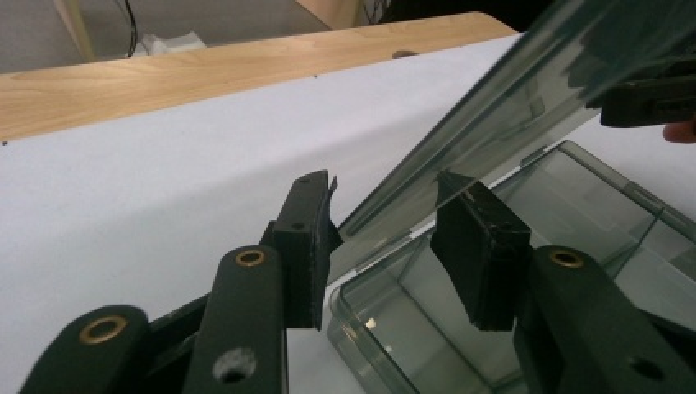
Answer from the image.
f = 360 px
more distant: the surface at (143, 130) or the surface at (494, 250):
the surface at (143, 130)
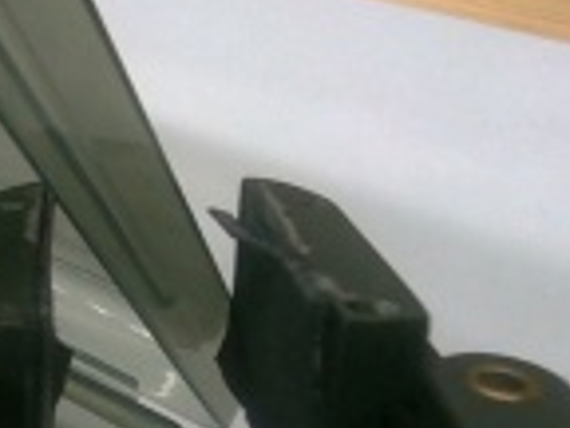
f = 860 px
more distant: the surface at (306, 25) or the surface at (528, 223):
the surface at (306, 25)
